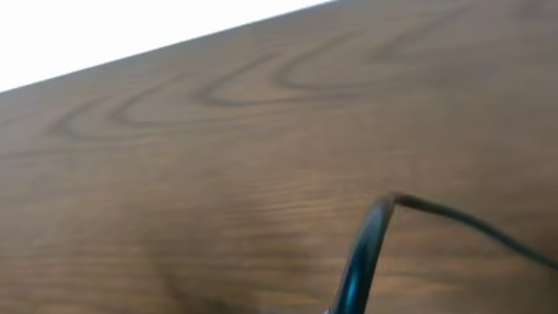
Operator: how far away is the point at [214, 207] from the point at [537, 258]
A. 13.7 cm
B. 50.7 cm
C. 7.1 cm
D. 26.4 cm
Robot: D. 26.4 cm
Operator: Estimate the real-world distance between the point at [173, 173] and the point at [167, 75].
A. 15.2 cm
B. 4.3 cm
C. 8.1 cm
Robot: A. 15.2 cm
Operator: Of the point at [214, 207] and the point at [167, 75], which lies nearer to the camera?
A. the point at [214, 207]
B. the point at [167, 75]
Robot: A. the point at [214, 207]
